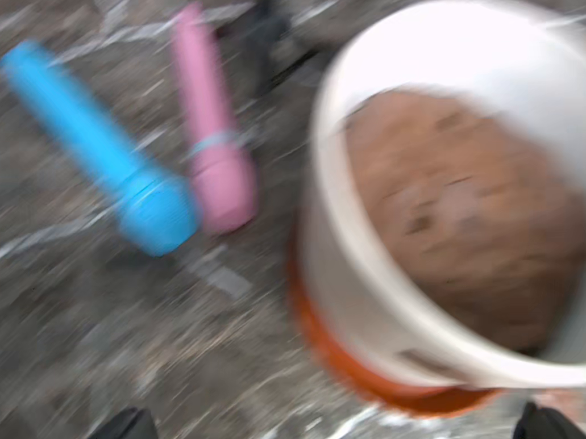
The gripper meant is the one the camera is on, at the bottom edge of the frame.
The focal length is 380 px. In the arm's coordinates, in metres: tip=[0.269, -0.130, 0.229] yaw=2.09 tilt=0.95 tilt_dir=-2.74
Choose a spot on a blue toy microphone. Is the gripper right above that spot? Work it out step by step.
Blue toy microphone: at (150, 194)
Spot straight below the gripper: (291, 421)
Gap right in the image: about -0.116 m
Gap up in the image: about 0.144 m
Image right, in the arm's axes = (cos(yaw), sin(yaw)) = (cos(2.09), sin(2.09)) = (-0.496, 0.868)
Image up, in the arm's axes = (-sin(yaw), cos(yaw)) = (-0.868, -0.496)
Move = gap right * image right + gap up * image up = -0.116 * (-0.496, 0.868) + 0.144 * (-0.868, -0.496) = (-0.067, -0.172) m
Goal = tip + move = (0.269, -0.130) + (-0.067, -0.172) = (0.202, -0.302) m
Distance to move = sqrt((-0.067)^2 + (-0.172)^2) = 0.185 m
Lined up (within 0.02 m)? 0.185 >= 0.02, so no
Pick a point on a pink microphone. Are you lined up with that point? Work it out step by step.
Pink microphone: at (223, 168)
Spot straight below the gripper: (291, 421)
Gap right in the image: about -0.066 m
Gap up in the image: about 0.173 m
Image right, in the arm's axes = (cos(yaw), sin(yaw)) = (cos(2.09), sin(2.09)) = (-0.496, 0.868)
Image up, in the arm's axes = (-sin(yaw), cos(yaw)) = (-0.868, -0.496)
Move = gap right * image right + gap up * image up = -0.066 * (-0.496, 0.868) + 0.173 * (-0.868, -0.496) = (-0.117, -0.143) m
Goal = tip + move = (0.269, -0.130) + (-0.117, -0.143) = (0.152, -0.273) m
Distance to move = sqrt((-0.117)^2 + (-0.143)^2) = 0.185 m
Lined up (within 0.02 m)? 0.185 >= 0.02, so no
